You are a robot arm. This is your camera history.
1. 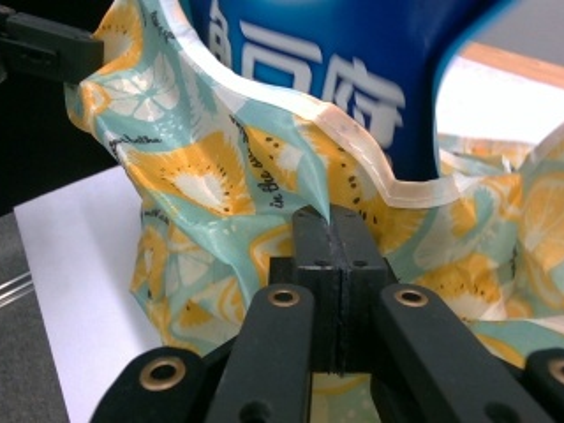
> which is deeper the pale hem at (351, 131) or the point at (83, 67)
The point at (83, 67)
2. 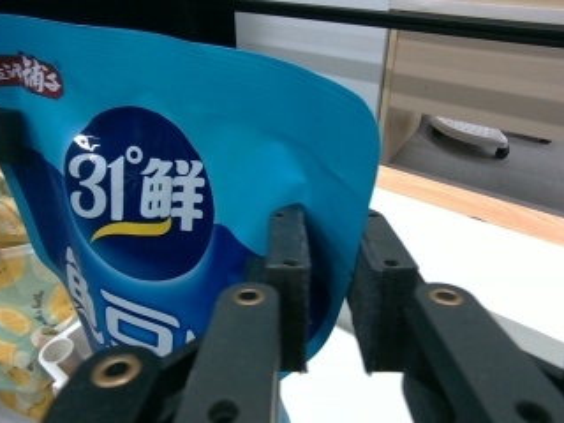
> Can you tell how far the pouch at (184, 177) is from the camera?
Approximately 141 mm
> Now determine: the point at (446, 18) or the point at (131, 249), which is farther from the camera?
The point at (446, 18)
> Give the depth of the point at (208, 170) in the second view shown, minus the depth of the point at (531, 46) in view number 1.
-1159 mm
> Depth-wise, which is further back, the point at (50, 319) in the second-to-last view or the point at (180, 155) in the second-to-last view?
The point at (50, 319) in the second-to-last view
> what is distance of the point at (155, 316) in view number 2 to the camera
Approximately 164 mm
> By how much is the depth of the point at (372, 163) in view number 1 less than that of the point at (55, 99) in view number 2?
39 mm
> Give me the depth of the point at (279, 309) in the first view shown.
Approximately 66 mm
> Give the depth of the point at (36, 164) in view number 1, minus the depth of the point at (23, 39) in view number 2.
1003 mm
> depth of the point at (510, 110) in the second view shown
Approximately 1288 mm
